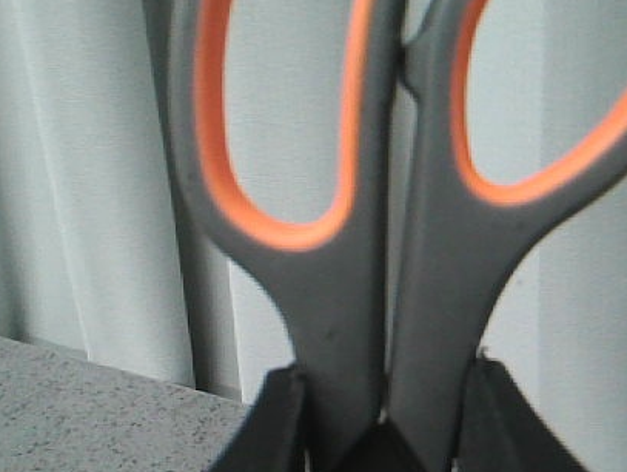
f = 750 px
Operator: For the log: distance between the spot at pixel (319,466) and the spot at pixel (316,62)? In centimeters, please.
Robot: 30.6cm
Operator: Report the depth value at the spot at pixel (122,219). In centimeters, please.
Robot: 45.7cm
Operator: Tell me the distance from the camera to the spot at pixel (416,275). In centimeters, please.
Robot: 10.4cm
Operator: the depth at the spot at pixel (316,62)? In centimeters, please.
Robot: 39.2cm
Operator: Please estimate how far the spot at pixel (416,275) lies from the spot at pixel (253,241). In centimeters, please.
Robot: 2.4cm
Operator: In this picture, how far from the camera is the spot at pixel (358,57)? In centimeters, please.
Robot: 10.1cm
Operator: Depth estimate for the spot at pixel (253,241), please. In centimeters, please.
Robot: 10.8cm
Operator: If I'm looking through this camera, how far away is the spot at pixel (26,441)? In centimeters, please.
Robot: 45.6cm
